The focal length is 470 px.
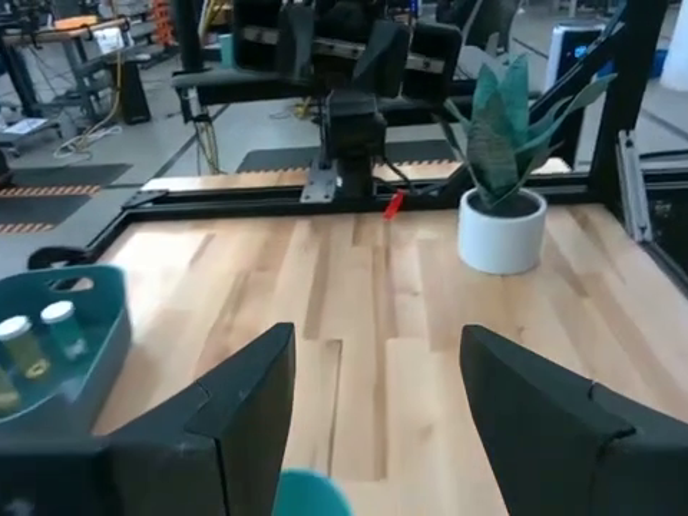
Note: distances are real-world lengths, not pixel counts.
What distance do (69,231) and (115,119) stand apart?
2114 millimetres

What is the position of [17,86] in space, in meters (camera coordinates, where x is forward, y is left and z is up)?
(3.599, 2.572, 1.351)

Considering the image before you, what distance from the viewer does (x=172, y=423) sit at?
0.06m

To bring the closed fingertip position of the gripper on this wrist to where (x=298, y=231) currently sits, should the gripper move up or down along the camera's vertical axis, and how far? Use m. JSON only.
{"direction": "up", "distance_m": 0.058}

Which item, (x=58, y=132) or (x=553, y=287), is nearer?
(x=553, y=287)

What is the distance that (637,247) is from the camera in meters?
0.57

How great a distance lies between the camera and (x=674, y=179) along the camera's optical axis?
0.68 metres

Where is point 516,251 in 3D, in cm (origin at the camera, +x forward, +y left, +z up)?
(52.8, -19.5, 0.7)

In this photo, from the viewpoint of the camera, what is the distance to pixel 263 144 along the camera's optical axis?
3.27m

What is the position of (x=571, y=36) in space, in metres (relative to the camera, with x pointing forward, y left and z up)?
(1.510, -0.737, 0.719)

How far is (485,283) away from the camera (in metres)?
0.53

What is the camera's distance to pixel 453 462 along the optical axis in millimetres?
347

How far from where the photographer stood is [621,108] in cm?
60.0

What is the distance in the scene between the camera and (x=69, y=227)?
253.9 cm

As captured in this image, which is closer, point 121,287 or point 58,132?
point 121,287

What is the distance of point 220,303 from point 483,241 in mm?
312

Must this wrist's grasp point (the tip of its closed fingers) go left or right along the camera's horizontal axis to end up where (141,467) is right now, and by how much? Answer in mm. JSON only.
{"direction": "left", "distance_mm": 26}

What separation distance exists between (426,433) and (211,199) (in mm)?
533

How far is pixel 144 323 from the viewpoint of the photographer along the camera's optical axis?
1.693 feet

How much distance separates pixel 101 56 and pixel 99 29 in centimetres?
21.6

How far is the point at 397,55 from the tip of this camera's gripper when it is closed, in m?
0.32

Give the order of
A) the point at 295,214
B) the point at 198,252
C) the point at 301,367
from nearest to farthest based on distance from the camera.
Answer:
1. the point at 301,367
2. the point at 198,252
3. the point at 295,214

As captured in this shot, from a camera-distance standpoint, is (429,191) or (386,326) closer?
(386,326)

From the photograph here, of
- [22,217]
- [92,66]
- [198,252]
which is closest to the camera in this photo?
[198,252]

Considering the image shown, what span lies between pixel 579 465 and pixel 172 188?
0.85 m

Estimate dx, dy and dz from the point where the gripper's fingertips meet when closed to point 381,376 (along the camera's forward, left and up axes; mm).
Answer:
(315, -26, -88)

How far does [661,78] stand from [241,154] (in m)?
3.36
